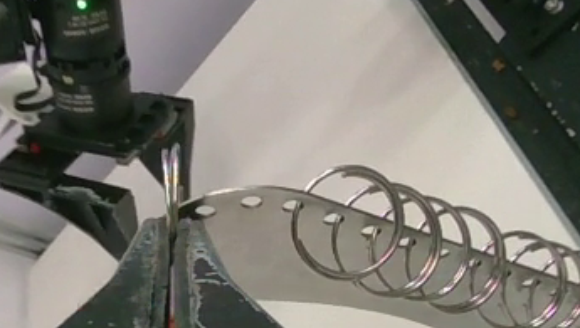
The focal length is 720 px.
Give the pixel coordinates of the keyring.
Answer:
[459,256]

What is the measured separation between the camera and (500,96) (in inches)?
21.22

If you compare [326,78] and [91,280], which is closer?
[326,78]

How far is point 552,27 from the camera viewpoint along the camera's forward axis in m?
0.508

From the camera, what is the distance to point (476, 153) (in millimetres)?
535

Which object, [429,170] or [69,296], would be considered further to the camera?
[69,296]

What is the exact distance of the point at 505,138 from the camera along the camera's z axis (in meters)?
0.523

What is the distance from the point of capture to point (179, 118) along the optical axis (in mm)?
543

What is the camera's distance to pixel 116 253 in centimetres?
52.1

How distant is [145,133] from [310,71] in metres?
0.253

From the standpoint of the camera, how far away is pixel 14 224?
3.527 ft

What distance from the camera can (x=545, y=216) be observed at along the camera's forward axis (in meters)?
0.479

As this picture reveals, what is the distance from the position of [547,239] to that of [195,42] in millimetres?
600

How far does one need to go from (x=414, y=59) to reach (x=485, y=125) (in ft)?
0.328

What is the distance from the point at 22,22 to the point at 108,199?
0.425 feet

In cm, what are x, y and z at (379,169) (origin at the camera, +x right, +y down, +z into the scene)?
(6.8, 0.4, 59.8)

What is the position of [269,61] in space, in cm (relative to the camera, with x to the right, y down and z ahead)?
(-2.4, -10.9, 76.8)

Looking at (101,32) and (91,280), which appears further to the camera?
(91,280)
